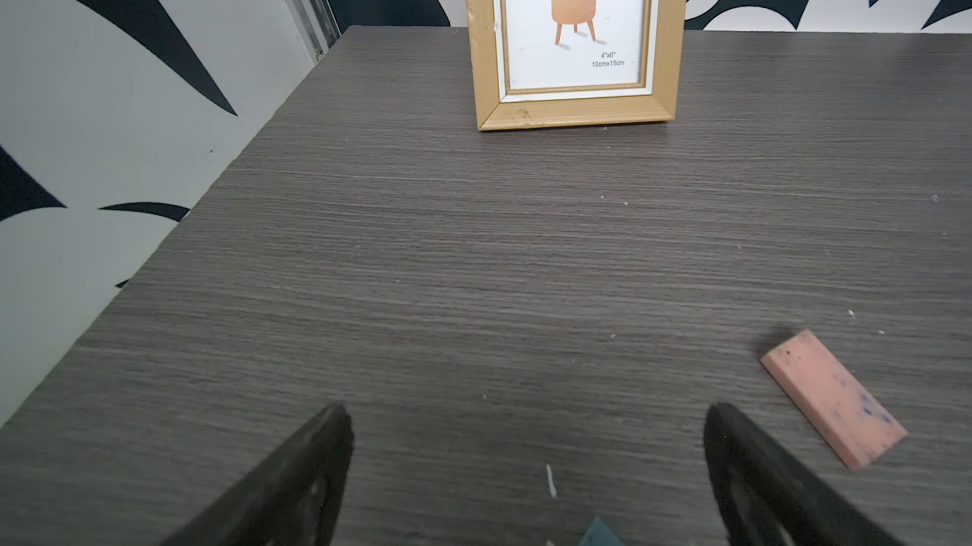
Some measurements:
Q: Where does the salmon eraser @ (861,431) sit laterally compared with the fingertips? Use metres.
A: 0.131 m right or so.
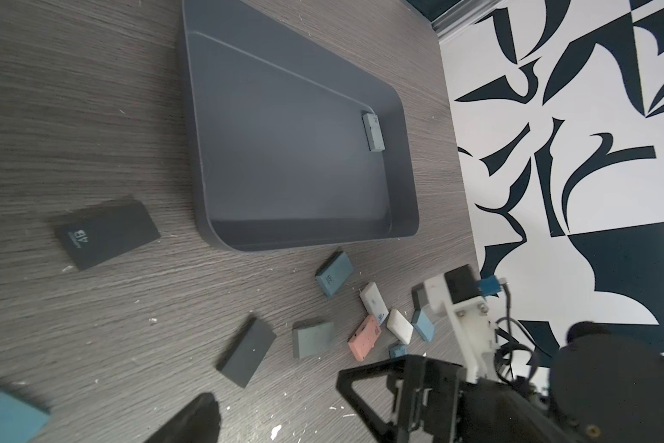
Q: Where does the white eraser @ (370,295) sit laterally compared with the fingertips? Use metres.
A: 0.024 m right or so.
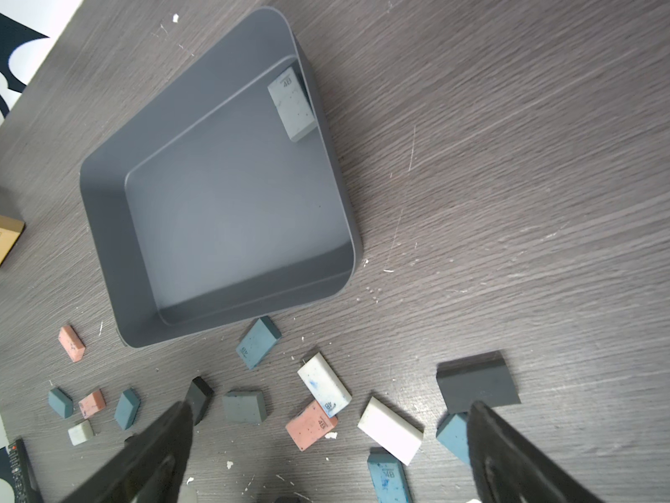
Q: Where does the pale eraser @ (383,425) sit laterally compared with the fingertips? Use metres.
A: 0.036 m right or so.
